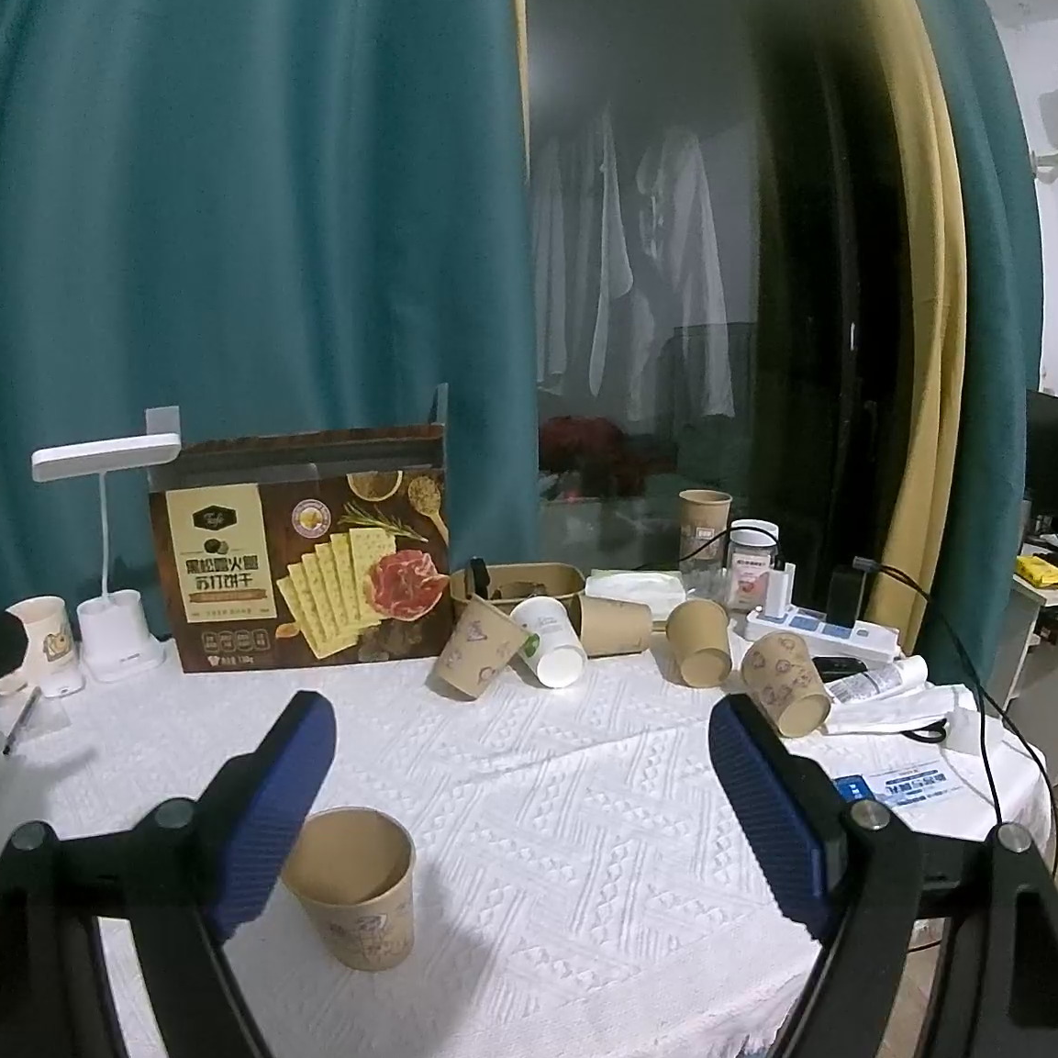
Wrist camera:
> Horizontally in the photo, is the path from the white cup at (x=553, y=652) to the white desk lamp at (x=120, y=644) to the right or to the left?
Left.
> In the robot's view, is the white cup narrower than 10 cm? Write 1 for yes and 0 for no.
1
